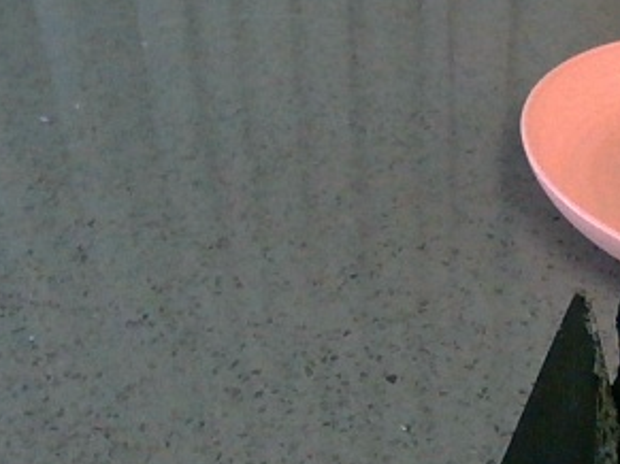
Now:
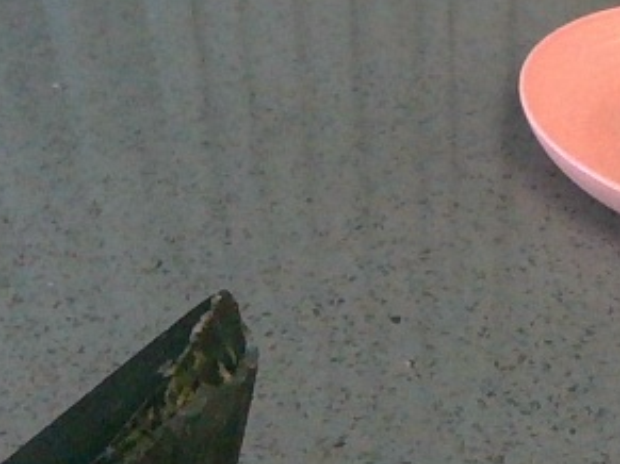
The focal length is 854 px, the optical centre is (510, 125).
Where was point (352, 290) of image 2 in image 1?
[346, 346]
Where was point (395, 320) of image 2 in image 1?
[390, 379]
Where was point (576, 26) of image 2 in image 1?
[579, 61]
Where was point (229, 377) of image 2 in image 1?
on the gripper
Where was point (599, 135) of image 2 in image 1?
[603, 176]
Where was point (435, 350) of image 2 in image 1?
[432, 413]
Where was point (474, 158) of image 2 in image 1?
[473, 200]
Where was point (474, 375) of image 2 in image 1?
[472, 442]
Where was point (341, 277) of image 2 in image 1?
[335, 331]
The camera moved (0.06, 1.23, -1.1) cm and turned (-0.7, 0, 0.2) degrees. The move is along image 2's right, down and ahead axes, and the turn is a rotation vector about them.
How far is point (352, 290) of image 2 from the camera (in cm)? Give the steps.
In image 1: (346, 346)
Lens distortion: small
With the camera's turn undone = (346, 346) rotated by (0.7, 0, -0.2) degrees = (347, 335)
Shift in y = 335 - 290 = 45 px
Pixels from centre = 335 - 125 = 210 px
Depth = (focal length * move down - pixels from centre * move ahead) / shift = (854 * 1.23 - 210 * (-1.1)) / 45 = (1050.42 - (-231)) / 45 = 1281.42 / 45 = 28.5 cm
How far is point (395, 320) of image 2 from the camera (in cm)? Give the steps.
In image 1: (390, 379)
Lens distortion: small
With the camera's turn undone = (390, 379) rotated by (0.7, 0, -0.2) degrees = (391, 368)
Shift in y = 368 - 320 = 48 px
Pixels from centre = 368 - 125 = 243 px
Depth = (focal length * move down - pixels from centre * move ahead) / shift = (854 * 1.23 - 243 * (-1.1)) / 48 = (1050.42 - (-267.3)) / 48 = 1317.72 / 48 = 27.5 cm
